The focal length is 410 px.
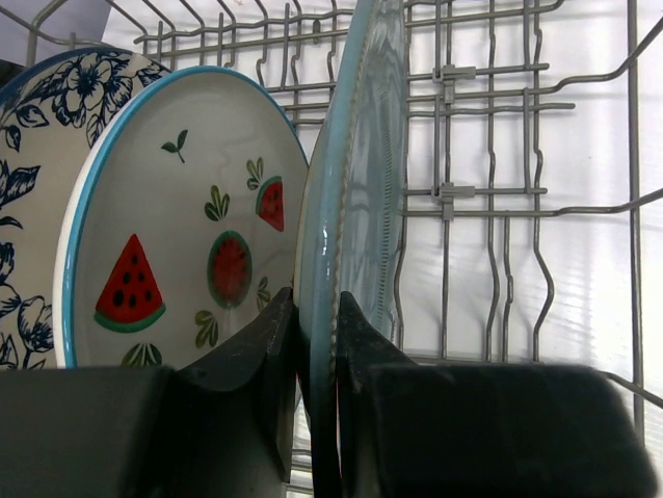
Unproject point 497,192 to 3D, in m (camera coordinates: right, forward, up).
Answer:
(0.111, 0.272, 0.038)

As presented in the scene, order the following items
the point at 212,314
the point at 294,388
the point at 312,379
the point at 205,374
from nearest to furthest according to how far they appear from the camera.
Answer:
the point at 205,374, the point at 312,379, the point at 294,388, the point at 212,314

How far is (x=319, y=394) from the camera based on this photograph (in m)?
0.094

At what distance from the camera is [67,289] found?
0.113 m

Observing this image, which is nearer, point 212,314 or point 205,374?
point 205,374

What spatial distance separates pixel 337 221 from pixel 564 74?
25.9cm

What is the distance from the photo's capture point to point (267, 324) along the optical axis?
0.107m

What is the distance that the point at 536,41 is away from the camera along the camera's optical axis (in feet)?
0.909

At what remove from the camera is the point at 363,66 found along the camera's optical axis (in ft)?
0.377

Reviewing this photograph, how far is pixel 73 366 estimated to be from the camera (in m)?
0.114

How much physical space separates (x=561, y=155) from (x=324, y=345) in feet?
0.810

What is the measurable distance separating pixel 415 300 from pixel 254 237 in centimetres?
12.0

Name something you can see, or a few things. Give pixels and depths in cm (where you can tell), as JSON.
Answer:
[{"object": "teal plate", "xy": [357, 206]}, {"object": "blue floral plate", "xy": [41, 155], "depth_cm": 15.6}, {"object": "watermelon plate", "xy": [186, 238], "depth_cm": 18.0}, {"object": "grey wire dish rack", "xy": [498, 155]}]

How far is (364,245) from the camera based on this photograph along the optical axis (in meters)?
0.201

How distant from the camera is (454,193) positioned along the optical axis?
27.4cm

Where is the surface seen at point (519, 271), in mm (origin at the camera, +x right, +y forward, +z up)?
(124, 266, -15)

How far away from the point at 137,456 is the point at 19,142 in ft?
0.509

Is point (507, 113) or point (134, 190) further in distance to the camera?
point (507, 113)
